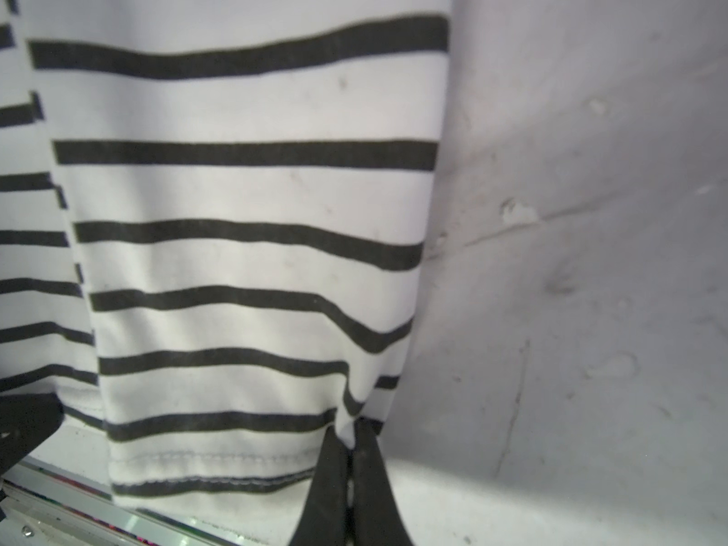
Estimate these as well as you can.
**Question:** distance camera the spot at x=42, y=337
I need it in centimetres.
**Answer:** Approximately 11.6 centimetres.

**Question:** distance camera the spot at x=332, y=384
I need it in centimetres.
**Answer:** Approximately 9.0 centimetres.

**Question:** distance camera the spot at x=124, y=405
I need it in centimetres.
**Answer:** Approximately 9.6 centimetres.

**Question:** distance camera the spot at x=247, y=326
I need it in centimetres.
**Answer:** Approximately 8.8 centimetres.

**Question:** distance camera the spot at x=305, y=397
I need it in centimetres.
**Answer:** Approximately 9.4 centimetres.

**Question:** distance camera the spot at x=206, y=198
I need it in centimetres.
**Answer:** Approximately 7.3 centimetres.

